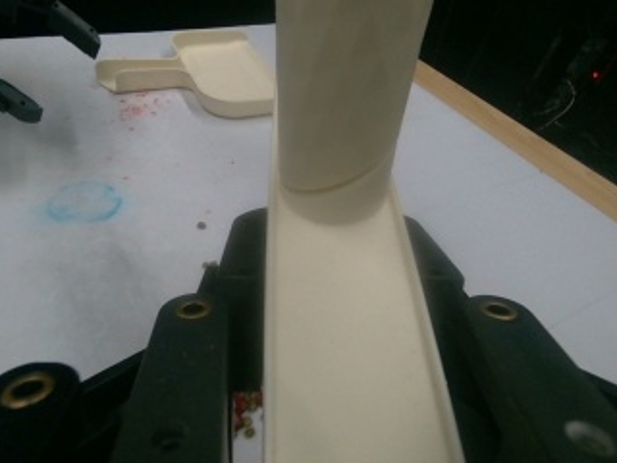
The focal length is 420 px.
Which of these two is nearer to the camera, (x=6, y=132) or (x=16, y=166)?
(x=16, y=166)

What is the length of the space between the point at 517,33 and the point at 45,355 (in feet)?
5.661

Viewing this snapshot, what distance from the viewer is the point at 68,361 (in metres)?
0.205

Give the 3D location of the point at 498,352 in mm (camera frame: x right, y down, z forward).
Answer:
(28, 18, 63)

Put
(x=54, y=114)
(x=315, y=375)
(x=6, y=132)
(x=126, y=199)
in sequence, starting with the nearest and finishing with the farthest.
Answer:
1. (x=315, y=375)
2. (x=126, y=199)
3. (x=6, y=132)
4. (x=54, y=114)

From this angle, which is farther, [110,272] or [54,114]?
[54,114]

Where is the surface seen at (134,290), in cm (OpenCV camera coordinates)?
(-10.3, 3.4, 24.1)

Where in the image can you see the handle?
(348, 87)

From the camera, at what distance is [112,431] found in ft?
0.204

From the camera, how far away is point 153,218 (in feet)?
0.934

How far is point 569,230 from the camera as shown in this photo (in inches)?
13.76

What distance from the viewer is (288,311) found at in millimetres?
77

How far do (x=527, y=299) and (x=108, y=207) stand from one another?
293mm

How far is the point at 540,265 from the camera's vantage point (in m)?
0.314

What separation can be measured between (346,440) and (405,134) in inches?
15.44

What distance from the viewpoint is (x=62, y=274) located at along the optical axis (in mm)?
241

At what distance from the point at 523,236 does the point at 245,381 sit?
317mm

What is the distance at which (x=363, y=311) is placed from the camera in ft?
0.254
